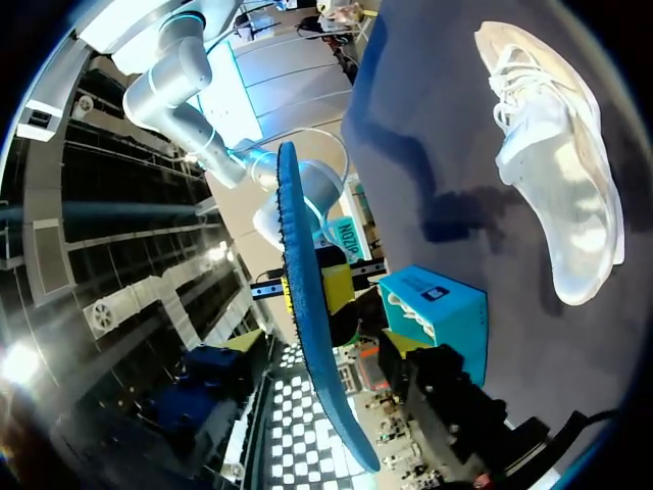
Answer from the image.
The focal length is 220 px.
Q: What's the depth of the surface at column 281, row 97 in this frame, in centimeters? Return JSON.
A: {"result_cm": 183}
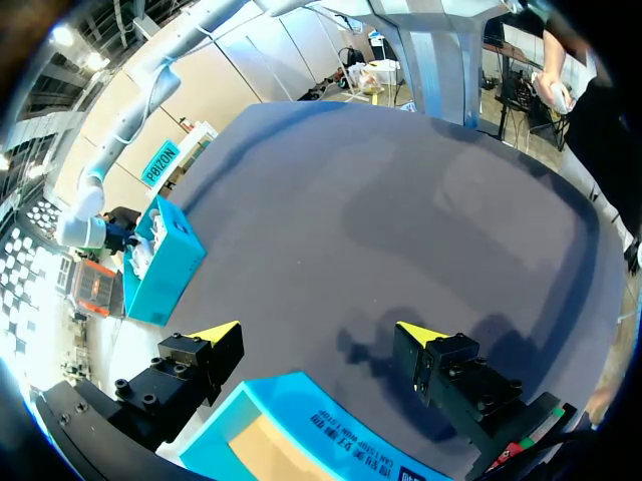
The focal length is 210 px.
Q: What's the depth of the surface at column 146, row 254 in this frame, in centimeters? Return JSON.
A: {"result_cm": 55}
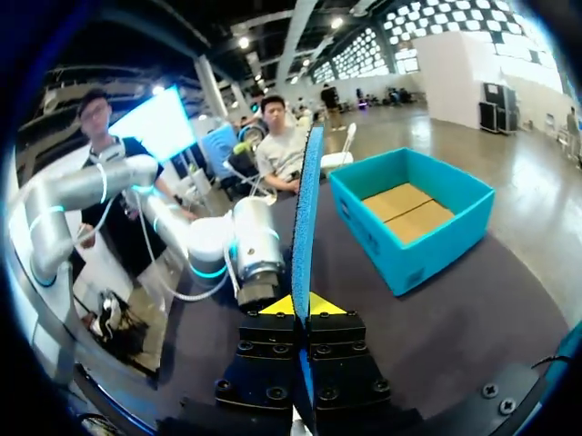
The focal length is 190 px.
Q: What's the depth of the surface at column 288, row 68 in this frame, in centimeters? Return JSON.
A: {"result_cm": 571}
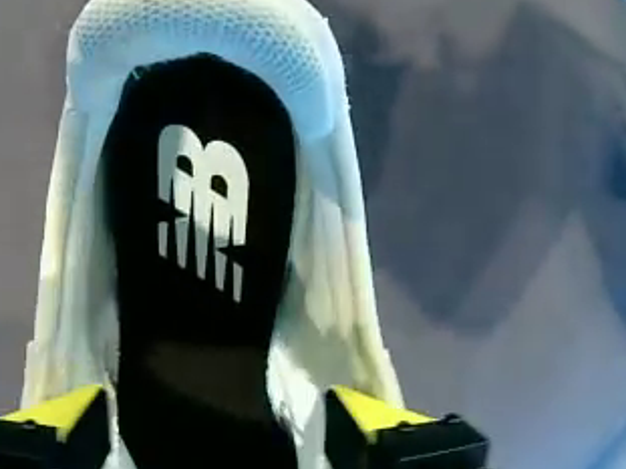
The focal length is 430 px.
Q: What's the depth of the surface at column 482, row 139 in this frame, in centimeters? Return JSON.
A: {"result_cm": 20}
